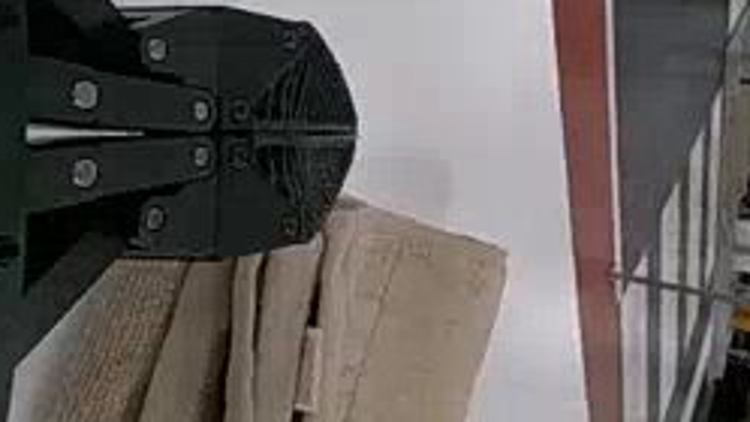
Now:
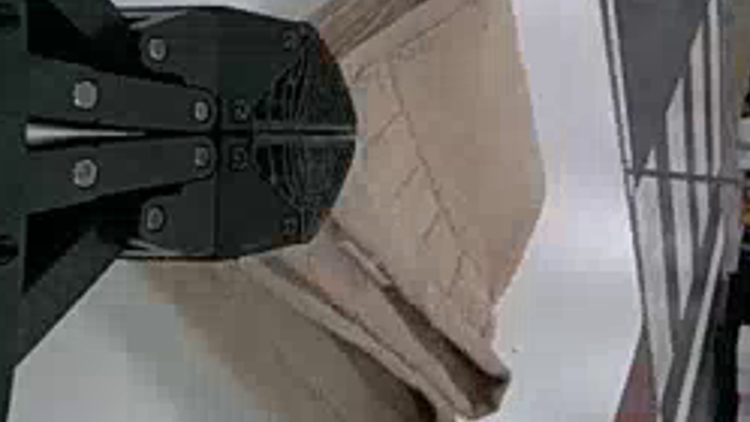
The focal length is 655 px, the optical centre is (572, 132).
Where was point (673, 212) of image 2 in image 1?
[660, 313]
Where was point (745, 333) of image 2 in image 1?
out of view
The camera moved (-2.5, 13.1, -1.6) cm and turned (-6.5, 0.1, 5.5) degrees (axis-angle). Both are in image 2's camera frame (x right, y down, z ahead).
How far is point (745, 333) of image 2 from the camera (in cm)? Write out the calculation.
Same point in image 1: out of view, so can't triangulate
Estimated depth ≈ 775.3 cm
